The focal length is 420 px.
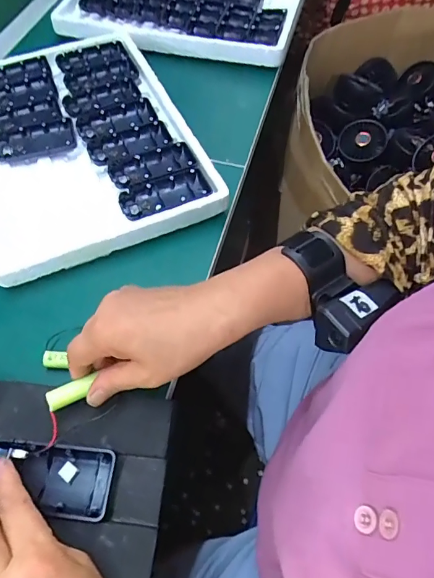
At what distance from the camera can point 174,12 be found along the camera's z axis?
0.60m

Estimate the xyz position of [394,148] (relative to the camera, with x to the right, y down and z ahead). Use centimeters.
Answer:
(32.1, -25.6, 77.0)

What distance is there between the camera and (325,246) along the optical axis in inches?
12.38

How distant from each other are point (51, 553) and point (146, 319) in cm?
14.1

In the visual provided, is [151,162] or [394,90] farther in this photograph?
[394,90]

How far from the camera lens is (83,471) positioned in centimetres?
30.6

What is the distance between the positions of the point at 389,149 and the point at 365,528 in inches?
28.10

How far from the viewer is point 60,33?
592 mm

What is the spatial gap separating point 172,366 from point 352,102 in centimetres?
69.5

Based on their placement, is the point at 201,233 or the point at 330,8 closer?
the point at 201,233

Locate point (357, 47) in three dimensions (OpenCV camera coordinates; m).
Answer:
(0.264, -0.455, 0.793)

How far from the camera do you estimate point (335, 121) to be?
79.6 centimetres

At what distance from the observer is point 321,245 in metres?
0.32

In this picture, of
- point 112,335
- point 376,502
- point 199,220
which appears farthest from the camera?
point 199,220

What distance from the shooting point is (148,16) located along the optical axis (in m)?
0.60

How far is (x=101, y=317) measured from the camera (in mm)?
279

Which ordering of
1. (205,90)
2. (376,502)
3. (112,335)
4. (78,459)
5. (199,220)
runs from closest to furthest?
(376,502) → (112,335) → (78,459) → (199,220) → (205,90)

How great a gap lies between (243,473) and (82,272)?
748mm

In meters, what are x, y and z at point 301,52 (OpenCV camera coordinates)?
(0.210, -0.589, 1.044)

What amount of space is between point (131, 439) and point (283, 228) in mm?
486

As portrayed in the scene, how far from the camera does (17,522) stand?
0.787 ft

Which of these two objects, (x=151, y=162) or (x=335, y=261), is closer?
(x=335, y=261)

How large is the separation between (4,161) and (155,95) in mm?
200
